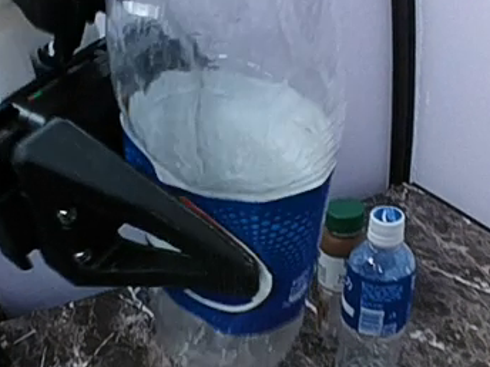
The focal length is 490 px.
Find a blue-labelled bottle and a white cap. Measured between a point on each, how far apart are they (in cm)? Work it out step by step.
Blue-labelled bottle: pixel (376, 305), depth ~ 38.2 cm
White cap: pixel (388, 219), depth ~ 36.9 cm
Offset in the image plane ~ 7.5 cm
Depth offset = 38.2 - 36.9 = 1.3 cm
Distance = sqrt(offset in the image plane**2 + depth offset**2) = sqrt(7.5**2 + 1.3**2) = 7.6 cm
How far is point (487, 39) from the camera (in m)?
0.584
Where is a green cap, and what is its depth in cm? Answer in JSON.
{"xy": [343, 219], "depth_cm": 45.0}
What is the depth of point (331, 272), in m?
0.475
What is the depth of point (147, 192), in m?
0.135
